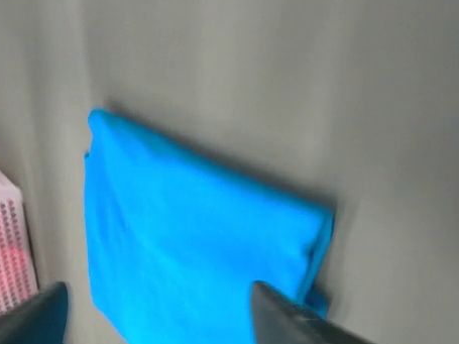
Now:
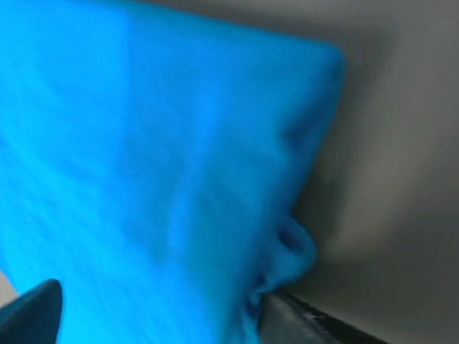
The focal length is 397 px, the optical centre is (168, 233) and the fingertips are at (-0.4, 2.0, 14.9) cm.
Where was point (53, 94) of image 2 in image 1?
[170, 213]
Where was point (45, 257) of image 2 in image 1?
[153, 312]
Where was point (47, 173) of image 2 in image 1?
[161, 258]
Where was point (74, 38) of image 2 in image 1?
[185, 184]
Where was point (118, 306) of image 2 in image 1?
out of view
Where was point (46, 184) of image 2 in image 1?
[159, 265]
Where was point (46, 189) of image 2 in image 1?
[158, 268]
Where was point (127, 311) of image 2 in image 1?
out of view
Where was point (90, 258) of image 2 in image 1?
[186, 314]
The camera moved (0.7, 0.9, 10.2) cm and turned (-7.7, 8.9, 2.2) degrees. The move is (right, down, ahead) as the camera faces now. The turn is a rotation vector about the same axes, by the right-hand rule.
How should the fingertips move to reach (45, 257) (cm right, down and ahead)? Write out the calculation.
In image 1: (153, 312)
Lens distortion: small
Corrected for the turn = (153, 312) rotated by (7.7, -8.9, -2.2) degrees = (93, 260)
Disparity in x = 93 - 45 = 48 px
Pixels from centre = 93 - 168 = -75 px
Depth = (focal length * move right - pixels from centre * move ahead) / disparity = (397 * 0.7 - (-75) * 10.2) / 48 = (277.9 - (-765)) / 48 = 1042.9 / 48 = 21.7 cm
Right of the camera = (x - centre x) * depth / focal length = (45 - 168) * 21.7 / 397 = -6.7 cm
Down from the camera = (y - centre y) * depth / focal length = (257 - 233) * 21.7 / 397 = 1.3 cm
Offset = (right, down, depth) - fingertips = (-6.7, 1.3, 21.7) - (-0.4, 2.0, 14.9) = (-6.3, -0.7, 6.8) cm
Would closing now pinch that exact spot? no
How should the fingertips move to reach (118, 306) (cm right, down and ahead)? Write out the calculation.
In image 1: out of view, so can't triangulate
Depth ~ 18.5 cm
Right of the camera = (x - centre x) * depth / focal length = (118 - 168) * 18.5 / 397 = -2.3 cm
Down from the camera = (y - centre y) * depth / focal length = (306 - 233) * 18.5 / 397 = 3.4 cm
Offset = (right, down, depth) - fingertips = (-2.3, 3.4, 18.5) - (-0.4, 2.0, 14.9) = (-1.9, 1.4, 3.6) cm
Would closing now pinch that exact spot? no
